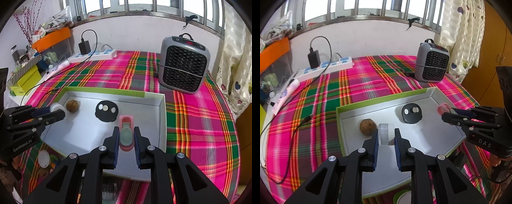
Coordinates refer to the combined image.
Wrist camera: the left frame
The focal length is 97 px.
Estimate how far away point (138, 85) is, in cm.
24.7
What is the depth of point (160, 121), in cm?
17.1
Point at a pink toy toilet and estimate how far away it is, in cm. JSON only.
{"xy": [126, 133], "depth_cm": 10.8}
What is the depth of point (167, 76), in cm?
20.0
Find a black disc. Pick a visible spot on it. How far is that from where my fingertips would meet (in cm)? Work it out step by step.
Where the fingertips would meet: pixel (126, 131), depth ≈ 12.9 cm
Black disc: pixel (106, 113), depth ≈ 17.6 cm
Forward = object depth − fingertip depth = 17.6 − 12.9 = 4.7 cm
Right of the fingertips ≈ -3.5 cm
Down from the fingertips ≈ -2.1 cm
Total distance = √(forward² + right² + down²) = √(4.7² + (-3.5)² + (-2.1)²) = 6.2 cm
